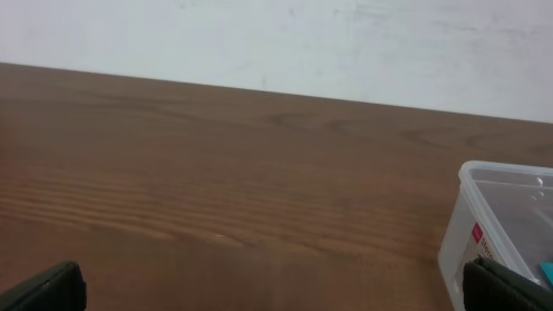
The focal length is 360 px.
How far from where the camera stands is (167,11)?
546 millimetres

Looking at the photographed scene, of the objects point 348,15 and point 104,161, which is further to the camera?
point 348,15

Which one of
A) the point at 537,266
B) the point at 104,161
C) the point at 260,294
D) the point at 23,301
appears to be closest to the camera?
the point at 23,301

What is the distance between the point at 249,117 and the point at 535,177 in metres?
0.357

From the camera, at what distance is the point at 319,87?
603 millimetres

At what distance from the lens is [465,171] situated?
10.64 inches

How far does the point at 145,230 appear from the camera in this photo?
33.2 cm

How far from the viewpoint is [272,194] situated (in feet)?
1.273

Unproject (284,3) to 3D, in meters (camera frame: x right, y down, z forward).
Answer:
(0.013, -0.225, 0.532)

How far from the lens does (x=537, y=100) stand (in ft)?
1.968

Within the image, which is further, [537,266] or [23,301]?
[537,266]

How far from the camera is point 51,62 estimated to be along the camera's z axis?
23.86 inches

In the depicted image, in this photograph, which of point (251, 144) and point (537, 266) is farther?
point (251, 144)

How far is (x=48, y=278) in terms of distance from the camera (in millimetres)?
79

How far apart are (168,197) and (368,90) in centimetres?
38.2

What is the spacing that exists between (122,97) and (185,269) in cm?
34.8

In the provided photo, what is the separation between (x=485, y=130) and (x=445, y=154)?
12.9 cm

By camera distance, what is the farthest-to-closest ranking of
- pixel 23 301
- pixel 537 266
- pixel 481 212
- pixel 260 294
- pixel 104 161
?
pixel 104 161 → pixel 537 266 → pixel 260 294 → pixel 481 212 → pixel 23 301

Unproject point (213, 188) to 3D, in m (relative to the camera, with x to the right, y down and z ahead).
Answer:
(-0.066, 0.035, 0.388)

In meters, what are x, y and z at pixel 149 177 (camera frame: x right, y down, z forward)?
(-0.136, 0.024, 0.394)

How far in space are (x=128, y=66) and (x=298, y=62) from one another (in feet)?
0.914

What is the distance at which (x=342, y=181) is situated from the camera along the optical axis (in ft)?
1.371

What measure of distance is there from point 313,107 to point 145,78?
0.939 ft
